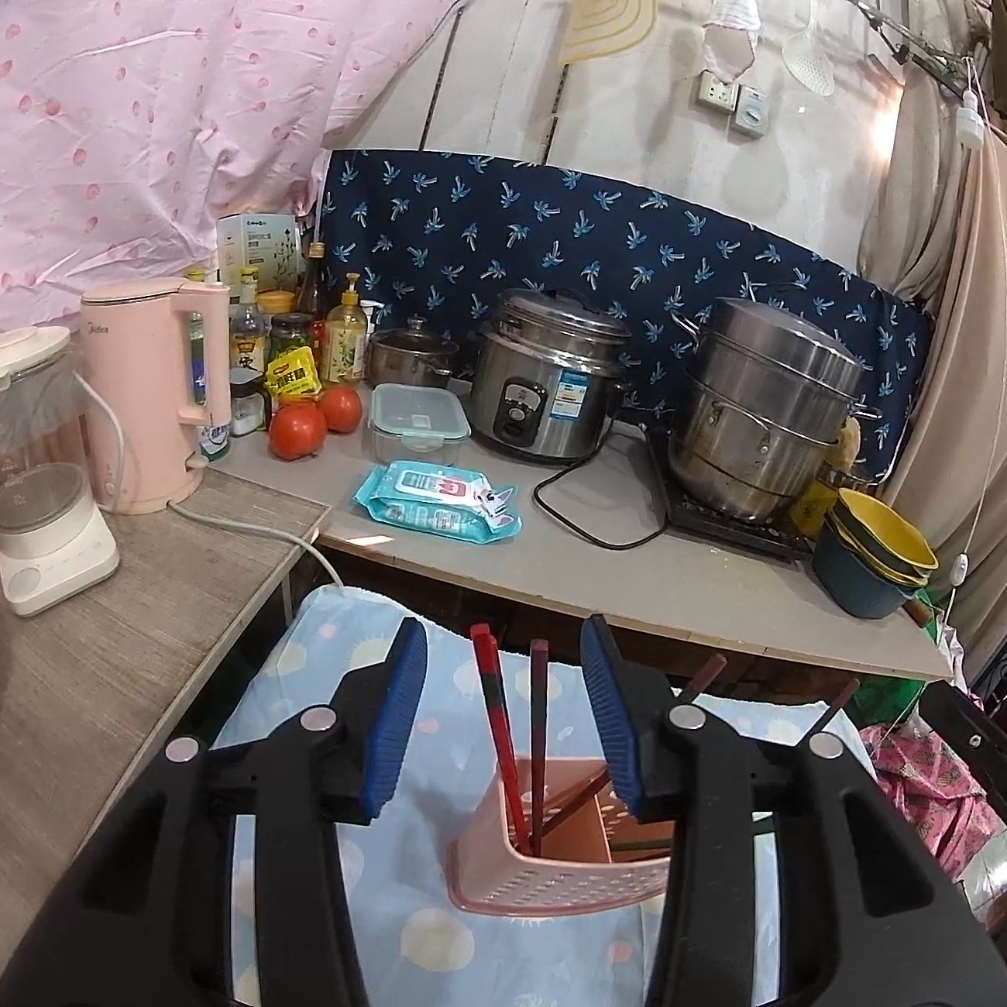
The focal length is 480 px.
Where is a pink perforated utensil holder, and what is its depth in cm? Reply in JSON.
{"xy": [575, 879], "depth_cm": 18.8}
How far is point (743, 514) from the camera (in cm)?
68.7
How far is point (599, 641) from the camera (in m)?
0.105
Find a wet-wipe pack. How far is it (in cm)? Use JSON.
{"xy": [446, 501], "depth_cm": 56.2}
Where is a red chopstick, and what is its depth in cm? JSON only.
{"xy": [485, 644], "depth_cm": 18.3}
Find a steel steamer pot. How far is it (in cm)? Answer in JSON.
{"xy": [769, 396], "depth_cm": 58.9}
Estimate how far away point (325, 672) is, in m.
0.382
